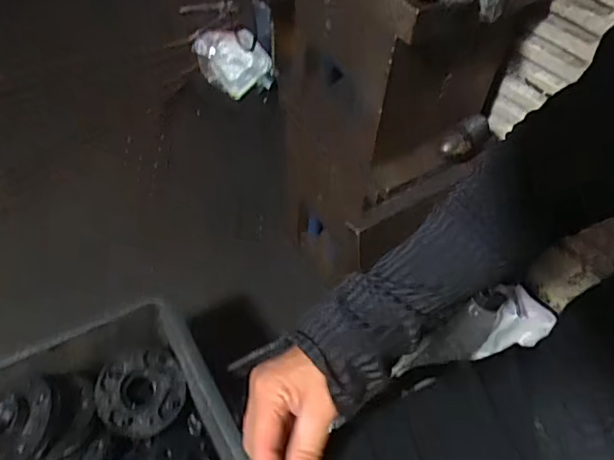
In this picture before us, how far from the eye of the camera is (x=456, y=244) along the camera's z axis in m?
0.389

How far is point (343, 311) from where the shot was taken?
1.239 ft

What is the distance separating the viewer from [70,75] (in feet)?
3.904

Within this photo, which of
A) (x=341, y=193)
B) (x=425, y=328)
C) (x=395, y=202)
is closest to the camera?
(x=425, y=328)

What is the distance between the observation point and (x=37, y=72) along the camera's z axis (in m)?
1.196

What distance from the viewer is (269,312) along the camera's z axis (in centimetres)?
97.3

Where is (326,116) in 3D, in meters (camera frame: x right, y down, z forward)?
(0.025, -0.146, 0.672)

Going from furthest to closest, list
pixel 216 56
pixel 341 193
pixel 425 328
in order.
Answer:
pixel 216 56, pixel 341 193, pixel 425 328

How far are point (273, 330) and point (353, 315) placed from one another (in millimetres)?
596

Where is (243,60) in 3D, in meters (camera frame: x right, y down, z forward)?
(-0.145, -0.385, 1.188)

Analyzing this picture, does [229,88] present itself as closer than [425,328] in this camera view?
No

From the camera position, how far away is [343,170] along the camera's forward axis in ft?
2.242

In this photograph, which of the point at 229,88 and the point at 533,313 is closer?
the point at 533,313

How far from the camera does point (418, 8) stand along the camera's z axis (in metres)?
0.432

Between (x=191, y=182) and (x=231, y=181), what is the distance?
0.109 metres

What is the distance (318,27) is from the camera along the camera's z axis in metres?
0.604

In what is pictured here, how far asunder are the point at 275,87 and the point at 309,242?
0.492 m

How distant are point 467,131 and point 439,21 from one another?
0.183 meters

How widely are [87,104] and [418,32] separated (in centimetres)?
101.8

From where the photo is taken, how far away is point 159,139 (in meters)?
1.288

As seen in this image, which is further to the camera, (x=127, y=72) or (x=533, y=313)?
(x=127, y=72)

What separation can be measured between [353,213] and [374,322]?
343mm

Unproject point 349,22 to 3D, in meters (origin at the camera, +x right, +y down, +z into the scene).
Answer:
(0.040, -0.200, 0.502)
